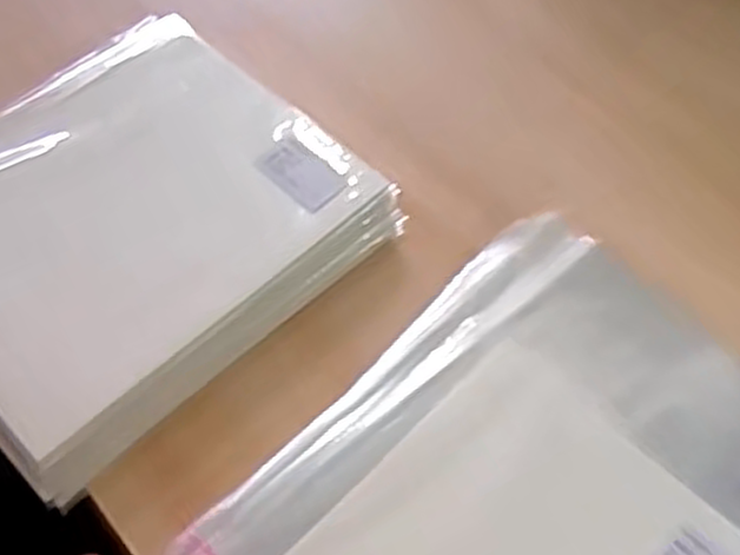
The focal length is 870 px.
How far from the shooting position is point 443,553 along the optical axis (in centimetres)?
49.5

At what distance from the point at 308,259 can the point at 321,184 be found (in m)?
0.06

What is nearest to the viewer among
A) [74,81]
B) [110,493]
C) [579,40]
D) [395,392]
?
[110,493]

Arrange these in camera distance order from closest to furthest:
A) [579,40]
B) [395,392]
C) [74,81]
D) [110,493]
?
1. [110,493]
2. [395,392]
3. [74,81]
4. [579,40]

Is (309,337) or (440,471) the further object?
(309,337)

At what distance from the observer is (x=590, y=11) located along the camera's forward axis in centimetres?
87.6

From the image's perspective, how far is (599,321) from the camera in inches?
22.86

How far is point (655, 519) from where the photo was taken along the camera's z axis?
527mm

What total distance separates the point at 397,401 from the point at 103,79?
1.055 feet

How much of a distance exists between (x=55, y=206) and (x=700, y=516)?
441mm

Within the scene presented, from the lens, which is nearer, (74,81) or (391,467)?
(391,467)

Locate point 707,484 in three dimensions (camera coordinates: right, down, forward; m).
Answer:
(0.184, 0.116, 0.539)

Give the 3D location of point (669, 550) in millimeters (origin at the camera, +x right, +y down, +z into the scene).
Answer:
(158, 149, 522)

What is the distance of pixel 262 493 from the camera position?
0.50m

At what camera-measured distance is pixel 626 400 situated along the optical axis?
21.65 inches

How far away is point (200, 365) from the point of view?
0.52 metres

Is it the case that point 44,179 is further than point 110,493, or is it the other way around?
point 44,179

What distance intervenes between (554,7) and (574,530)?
54.2 cm

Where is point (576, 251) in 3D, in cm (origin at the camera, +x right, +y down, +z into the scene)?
(13.2, -1.8, 61.1)

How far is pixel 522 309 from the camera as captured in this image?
1.931 ft

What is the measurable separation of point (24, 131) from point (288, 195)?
7.77 inches

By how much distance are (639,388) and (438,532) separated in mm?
151

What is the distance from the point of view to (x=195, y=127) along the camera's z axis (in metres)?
0.61
